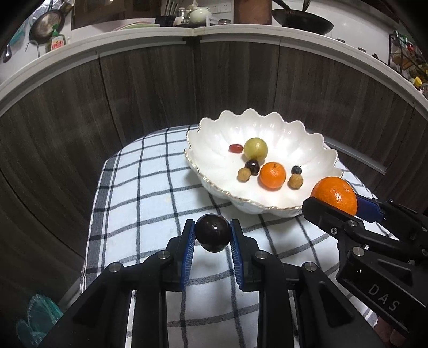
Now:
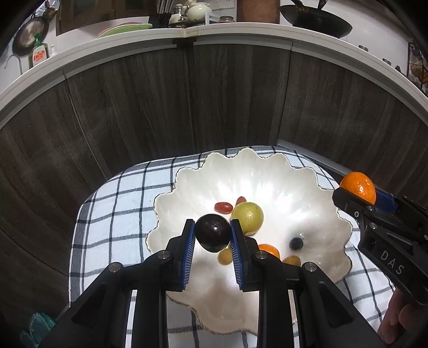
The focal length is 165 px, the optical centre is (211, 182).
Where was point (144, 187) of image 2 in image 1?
[167, 143]
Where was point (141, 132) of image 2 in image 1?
[155, 112]
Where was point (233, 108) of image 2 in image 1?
[233, 93]
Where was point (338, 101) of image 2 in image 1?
[320, 82]
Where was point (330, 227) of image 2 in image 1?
[321, 158]
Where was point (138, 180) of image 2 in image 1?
[160, 139]
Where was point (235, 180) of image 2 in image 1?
[243, 131]
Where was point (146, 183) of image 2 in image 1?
[168, 140]
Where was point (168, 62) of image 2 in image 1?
[179, 55]
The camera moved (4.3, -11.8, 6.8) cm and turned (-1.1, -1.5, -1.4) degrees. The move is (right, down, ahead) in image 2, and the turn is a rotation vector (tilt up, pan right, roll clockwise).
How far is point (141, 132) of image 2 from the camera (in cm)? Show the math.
Match in image 1: (155, 112)
Lens distortion: too large to triangulate
Estimated depth ≈ 49.8 cm
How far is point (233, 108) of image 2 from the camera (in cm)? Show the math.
Match in image 1: (233, 93)
Lens distortion: too large to triangulate
Estimated depth ≈ 54.5 cm
